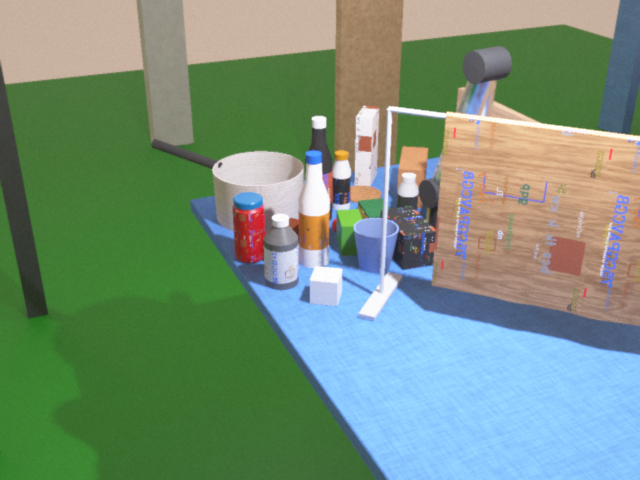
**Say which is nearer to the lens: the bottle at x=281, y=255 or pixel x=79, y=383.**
The bottle at x=281, y=255

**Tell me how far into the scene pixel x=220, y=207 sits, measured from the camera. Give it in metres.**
About 1.69 meters

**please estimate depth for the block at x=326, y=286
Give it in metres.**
About 1.41 meters

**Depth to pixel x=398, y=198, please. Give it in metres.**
About 1.72 meters

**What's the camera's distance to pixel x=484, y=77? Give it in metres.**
About 1.37 meters

